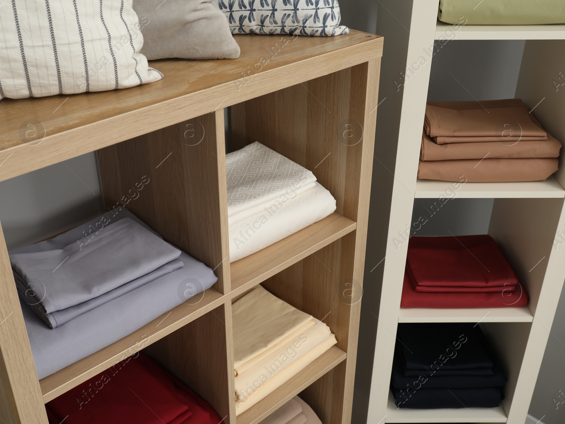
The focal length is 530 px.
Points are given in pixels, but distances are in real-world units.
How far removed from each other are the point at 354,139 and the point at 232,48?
0.37m

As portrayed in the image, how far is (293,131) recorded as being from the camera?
1.28 metres

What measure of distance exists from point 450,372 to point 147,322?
1.07 meters

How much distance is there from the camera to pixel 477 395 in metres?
1.61

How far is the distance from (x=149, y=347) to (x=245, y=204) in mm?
445

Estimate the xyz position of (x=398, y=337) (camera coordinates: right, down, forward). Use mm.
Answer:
(367, 398, 1702)

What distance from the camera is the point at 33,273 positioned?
34.3 inches

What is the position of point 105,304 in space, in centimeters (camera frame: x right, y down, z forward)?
(-29, 15, 87)

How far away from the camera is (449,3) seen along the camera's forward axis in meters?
1.10

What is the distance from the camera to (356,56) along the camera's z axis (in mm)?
1013

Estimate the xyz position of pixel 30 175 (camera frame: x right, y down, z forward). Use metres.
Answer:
(-0.51, -0.08, 1.08)

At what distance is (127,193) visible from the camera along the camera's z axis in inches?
44.0

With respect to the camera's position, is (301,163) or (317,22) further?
(301,163)

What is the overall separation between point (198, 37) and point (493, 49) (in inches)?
44.0

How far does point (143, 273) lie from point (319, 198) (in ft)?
1.48

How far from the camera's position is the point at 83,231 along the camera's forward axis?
1.06 metres

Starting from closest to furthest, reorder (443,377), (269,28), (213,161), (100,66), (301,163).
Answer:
(100,66) < (213,161) < (269,28) < (301,163) < (443,377)

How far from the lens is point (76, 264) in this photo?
0.93 meters

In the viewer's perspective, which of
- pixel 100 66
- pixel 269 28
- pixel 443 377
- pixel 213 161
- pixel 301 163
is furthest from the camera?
pixel 443 377

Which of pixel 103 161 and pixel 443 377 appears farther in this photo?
pixel 443 377

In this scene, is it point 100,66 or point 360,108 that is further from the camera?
point 360,108

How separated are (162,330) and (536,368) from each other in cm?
116

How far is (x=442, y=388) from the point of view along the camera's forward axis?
162 cm
